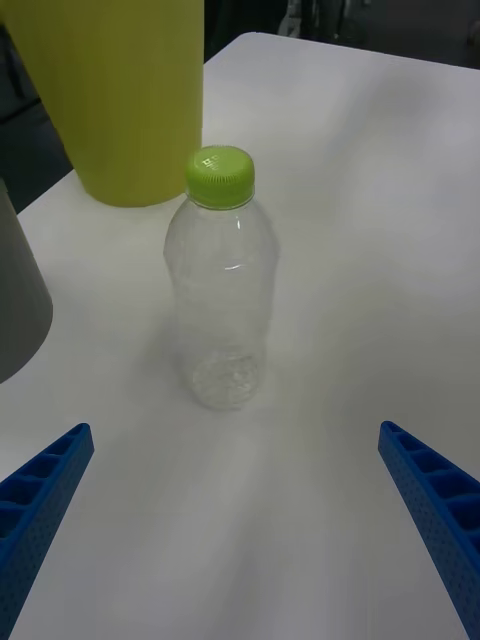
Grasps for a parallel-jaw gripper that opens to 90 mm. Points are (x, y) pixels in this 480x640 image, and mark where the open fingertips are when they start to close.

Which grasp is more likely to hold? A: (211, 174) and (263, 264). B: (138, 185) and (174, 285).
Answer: A

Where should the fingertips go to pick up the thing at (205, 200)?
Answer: [[155, 241], [282, 200]]

